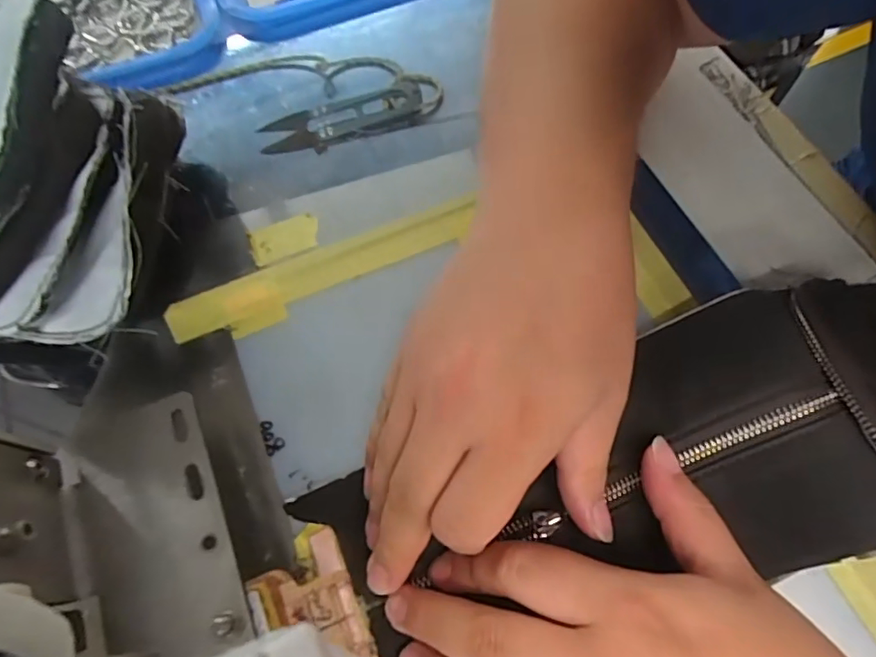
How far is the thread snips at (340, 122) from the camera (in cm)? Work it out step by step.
Edges: (261, 149), (422, 102)
True span ≈ 10.5 cm
Span in pixels = √((422 - 261)² + (149 - 102)²) = 168 px
Focal length ≈ 540 px
Depth = focal length · true span / span in pixels = 540 · 10.5 / 168 = 33.8 cm
